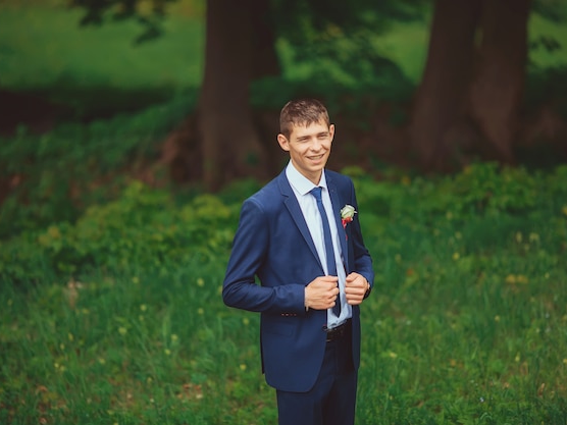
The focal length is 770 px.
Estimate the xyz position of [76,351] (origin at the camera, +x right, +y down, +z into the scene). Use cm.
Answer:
(-166, 111, 618)

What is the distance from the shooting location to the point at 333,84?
1207 centimetres

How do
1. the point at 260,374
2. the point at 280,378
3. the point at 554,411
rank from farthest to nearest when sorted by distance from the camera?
the point at 260,374
the point at 554,411
the point at 280,378

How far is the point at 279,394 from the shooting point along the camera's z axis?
353 centimetres

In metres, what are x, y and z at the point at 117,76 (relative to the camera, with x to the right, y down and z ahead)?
(-4.09, -3.35, 18.99)

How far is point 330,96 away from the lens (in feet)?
38.4

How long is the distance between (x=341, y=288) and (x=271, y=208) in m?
0.49

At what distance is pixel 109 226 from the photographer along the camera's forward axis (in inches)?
326

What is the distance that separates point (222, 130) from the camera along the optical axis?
11.0m

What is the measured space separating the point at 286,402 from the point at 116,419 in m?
2.06

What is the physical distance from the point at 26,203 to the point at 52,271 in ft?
13.2

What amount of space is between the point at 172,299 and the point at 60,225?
2353mm

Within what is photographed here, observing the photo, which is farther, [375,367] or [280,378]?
[375,367]

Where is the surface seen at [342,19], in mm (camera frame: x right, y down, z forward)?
(924, -3037, 12079)

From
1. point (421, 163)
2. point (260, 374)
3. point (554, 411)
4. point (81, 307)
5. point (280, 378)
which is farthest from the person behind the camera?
point (421, 163)

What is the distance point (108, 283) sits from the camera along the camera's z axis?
711 centimetres

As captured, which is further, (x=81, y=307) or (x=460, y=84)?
(x=460, y=84)

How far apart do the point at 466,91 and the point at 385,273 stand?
16.0 feet

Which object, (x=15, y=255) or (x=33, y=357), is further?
(x=15, y=255)

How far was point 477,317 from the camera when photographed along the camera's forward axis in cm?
603

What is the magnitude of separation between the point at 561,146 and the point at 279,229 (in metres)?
8.70

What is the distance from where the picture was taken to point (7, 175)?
457 inches

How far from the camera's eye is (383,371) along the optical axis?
17.8 feet
